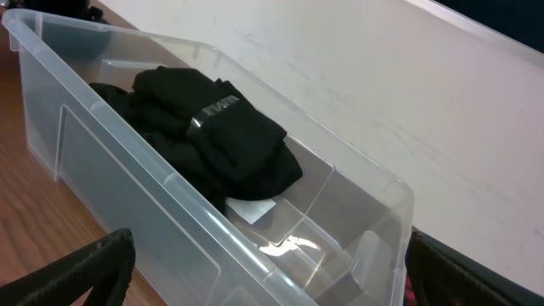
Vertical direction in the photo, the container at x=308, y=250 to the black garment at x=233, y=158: up.
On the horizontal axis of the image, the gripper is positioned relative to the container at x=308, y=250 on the left.
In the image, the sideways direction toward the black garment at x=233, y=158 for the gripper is left.
